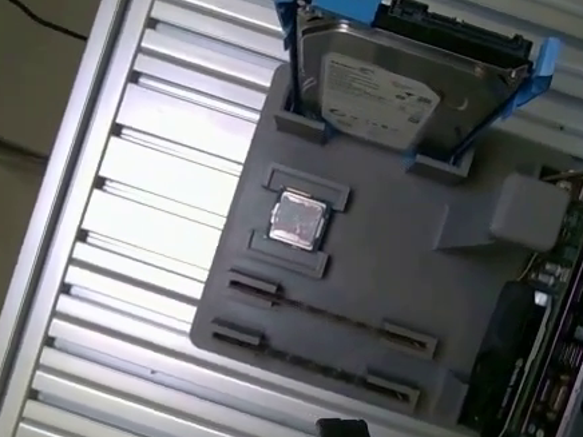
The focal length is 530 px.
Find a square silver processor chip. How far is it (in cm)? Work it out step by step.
Pixel: (298, 217)
Endpoints: (271, 211), (323, 228)
Size in the image = sqrt((323 - 271)^2 + (228 - 211)^2) = 55 px
Real size ≈ 3.6 cm
Depth = focal length * real size / size in the image = 530 * 3.6 / 55 = 34.7 cm
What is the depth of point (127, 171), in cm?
37.0
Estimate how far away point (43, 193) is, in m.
0.368
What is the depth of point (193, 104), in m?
0.369
